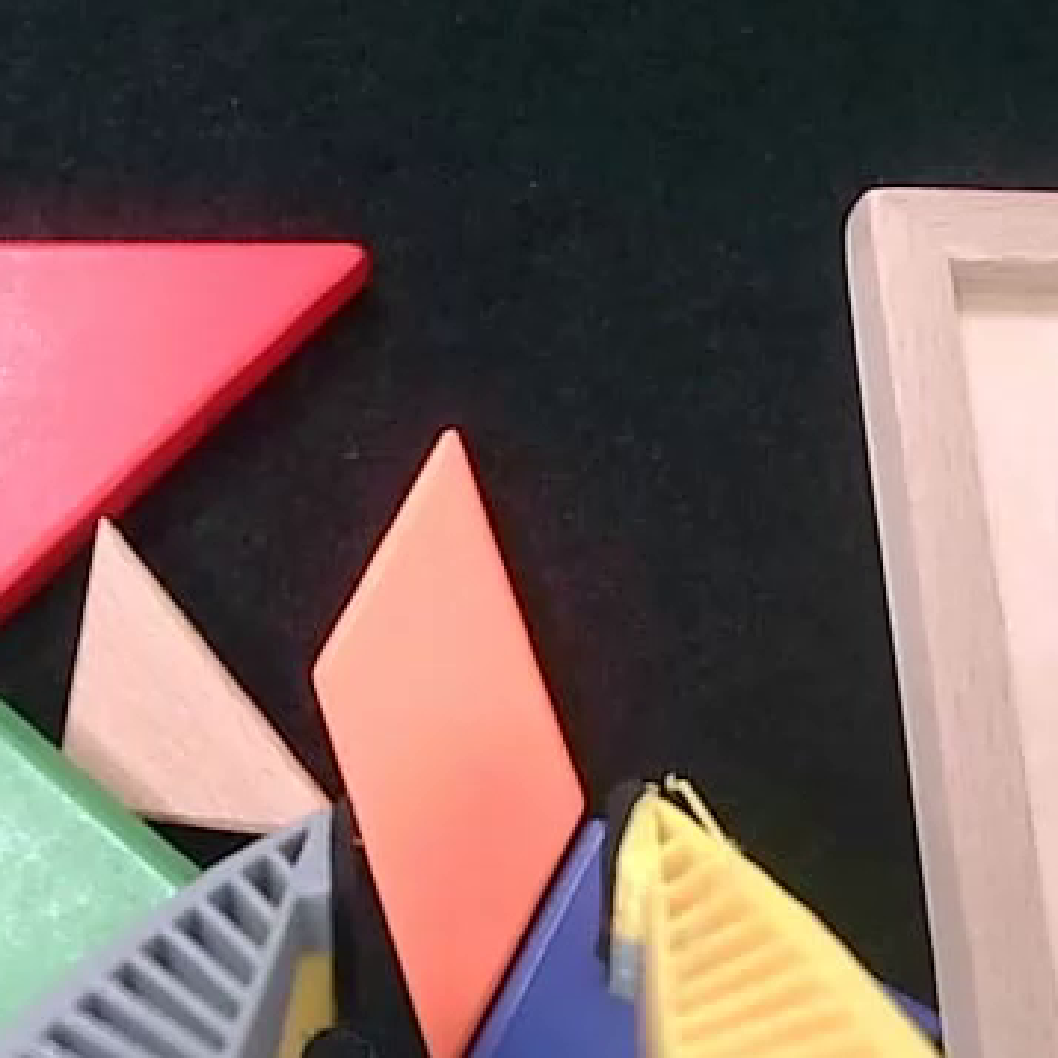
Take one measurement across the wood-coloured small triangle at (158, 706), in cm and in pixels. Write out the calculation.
True size ≈ 1.9 cm
Edge pixels: (83, 765), (218, 660)
Size in pixels = √((218 - 83)² + (765 - 660)²) = 171 px
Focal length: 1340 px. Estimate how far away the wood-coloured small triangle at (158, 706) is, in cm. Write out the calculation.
Distance = focal length × true size / size in pixels = 1340 × 1.9 / 171 = 14.9 cm
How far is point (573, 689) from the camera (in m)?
0.161
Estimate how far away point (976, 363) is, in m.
0.172
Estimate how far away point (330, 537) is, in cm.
16.3
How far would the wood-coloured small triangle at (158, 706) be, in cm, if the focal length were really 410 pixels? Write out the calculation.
Distance = focal length × true size / size in pixels = 410 × 1.9 / 171 = 4.6 cm
